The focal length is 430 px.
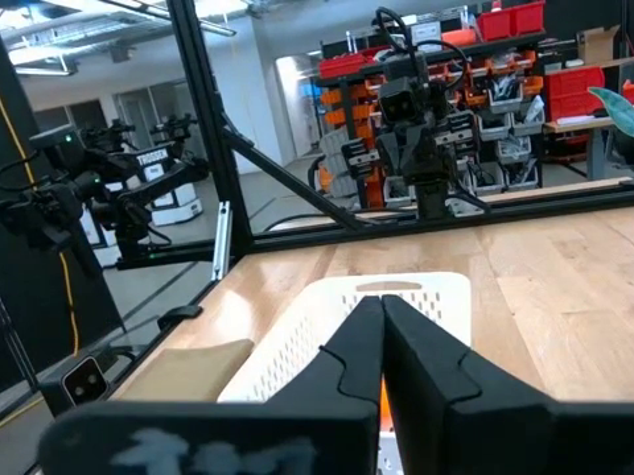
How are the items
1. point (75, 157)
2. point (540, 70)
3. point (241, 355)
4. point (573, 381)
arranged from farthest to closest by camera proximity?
1. point (540, 70)
2. point (75, 157)
3. point (241, 355)
4. point (573, 381)

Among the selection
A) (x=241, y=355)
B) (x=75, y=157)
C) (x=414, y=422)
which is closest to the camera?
(x=414, y=422)

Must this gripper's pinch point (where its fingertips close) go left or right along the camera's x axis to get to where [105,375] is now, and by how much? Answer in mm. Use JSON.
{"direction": "left", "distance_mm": 227}

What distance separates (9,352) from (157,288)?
1096 mm

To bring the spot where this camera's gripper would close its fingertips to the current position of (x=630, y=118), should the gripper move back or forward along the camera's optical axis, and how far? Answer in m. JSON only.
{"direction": "forward", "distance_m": 0.143}

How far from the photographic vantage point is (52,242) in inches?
24.56

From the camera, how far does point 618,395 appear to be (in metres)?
0.300

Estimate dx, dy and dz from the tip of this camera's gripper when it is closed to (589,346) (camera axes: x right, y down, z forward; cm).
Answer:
(22.1, 7.6, 24.9)

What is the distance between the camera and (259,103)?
4.570 meters

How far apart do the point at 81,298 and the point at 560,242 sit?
228.1 centimetres

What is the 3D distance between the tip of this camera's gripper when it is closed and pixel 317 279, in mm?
510

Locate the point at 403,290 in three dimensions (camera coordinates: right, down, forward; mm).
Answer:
(75, 46, 365)

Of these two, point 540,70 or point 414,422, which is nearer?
point 414,422

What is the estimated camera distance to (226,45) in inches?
176.22

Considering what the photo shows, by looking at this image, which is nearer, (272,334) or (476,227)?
(272,334)

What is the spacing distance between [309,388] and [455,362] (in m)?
0.024

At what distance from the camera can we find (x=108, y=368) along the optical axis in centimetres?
44.9

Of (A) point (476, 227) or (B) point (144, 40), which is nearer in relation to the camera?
(A) point (476, 227)

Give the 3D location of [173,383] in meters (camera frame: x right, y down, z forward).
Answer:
(-0.139, 0.142, 0.423)

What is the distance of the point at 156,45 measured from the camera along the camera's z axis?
4.196m

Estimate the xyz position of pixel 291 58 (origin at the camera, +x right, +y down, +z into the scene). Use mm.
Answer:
(-260, -1850, 4439)

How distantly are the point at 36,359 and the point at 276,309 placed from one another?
75.88 inches

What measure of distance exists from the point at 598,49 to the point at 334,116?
2109 millimetres

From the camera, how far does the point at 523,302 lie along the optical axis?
44.7 cm

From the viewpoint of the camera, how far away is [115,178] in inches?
28.03

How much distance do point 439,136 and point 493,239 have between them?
0.186 meters

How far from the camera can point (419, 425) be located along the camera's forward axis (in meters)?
0.071
